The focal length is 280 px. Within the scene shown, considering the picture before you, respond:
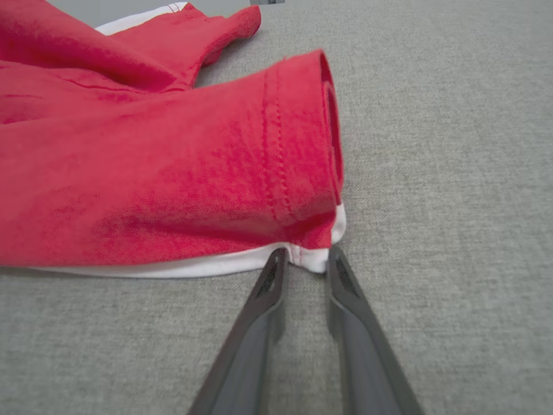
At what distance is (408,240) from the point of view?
0.09 meters

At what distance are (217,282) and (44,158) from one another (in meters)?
0.07

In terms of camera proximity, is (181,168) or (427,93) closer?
(181,168)

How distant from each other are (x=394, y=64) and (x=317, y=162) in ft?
0.41

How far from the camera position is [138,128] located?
102mm

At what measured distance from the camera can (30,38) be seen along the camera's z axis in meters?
0.16

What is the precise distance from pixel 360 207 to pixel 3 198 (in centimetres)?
12.2

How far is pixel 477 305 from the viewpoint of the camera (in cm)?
7.8

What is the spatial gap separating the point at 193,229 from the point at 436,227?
0.08 m

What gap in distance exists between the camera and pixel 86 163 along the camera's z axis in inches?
3.87

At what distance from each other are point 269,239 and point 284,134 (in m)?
0.03

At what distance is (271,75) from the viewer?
8.7 cm

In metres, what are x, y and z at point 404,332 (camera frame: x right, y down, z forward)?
(0.037, 0.036, 0.079)

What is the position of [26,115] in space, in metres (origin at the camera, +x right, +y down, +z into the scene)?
(-0.111, -0.041, 0.131)

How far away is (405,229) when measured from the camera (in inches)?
3.74

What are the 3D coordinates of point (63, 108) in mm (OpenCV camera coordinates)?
(-94, -44, 131)

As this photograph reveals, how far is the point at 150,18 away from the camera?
240mm

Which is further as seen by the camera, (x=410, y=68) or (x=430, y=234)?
(x=410, y=68)

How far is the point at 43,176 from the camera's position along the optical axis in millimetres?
100

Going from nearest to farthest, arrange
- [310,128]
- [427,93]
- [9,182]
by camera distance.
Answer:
[310,128] → [9,182] → [427,93]

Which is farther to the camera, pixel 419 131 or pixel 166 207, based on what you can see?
pixel 419 131

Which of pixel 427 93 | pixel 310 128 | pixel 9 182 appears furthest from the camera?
pixel 427 93
